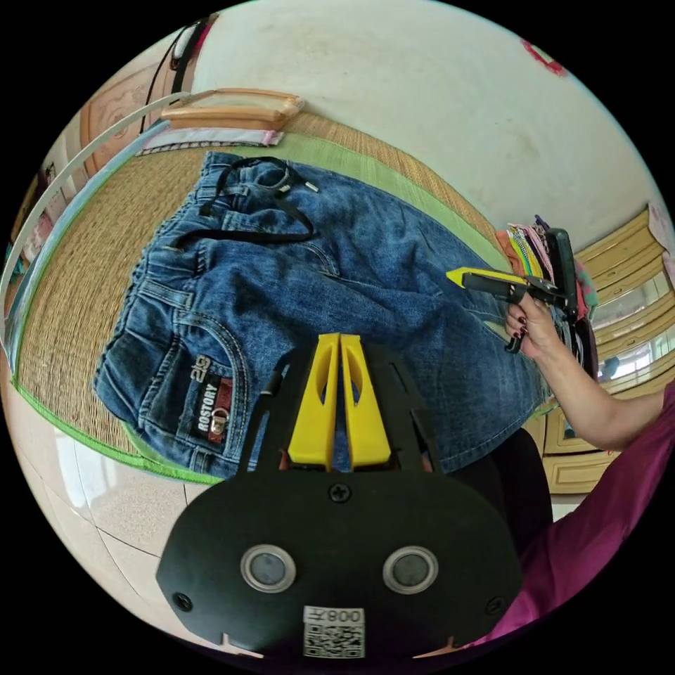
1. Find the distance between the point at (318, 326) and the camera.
The point at (318, 326) appears at a camera distance of 279 mm.
